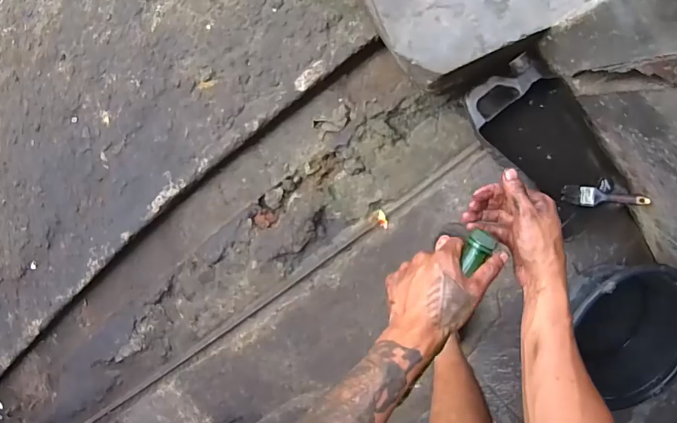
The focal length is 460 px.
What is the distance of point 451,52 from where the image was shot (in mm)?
633

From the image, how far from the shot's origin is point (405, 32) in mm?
635

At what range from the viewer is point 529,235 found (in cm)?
41.2

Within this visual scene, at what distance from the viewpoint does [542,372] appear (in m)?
0.366

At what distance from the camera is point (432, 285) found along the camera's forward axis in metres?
0.421

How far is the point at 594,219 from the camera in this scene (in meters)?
0.786

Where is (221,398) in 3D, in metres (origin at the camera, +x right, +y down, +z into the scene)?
(-0.282, 0.438, 0.989)

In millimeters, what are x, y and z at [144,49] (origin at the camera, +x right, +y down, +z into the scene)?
(-441, -337, 904)

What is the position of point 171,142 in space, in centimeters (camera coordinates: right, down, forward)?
(-36.3, -13.6, 93.4)

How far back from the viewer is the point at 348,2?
82.3 cm

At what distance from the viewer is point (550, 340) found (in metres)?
0.374

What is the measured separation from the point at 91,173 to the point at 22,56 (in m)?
0.401

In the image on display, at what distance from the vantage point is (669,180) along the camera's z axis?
1.818 ft
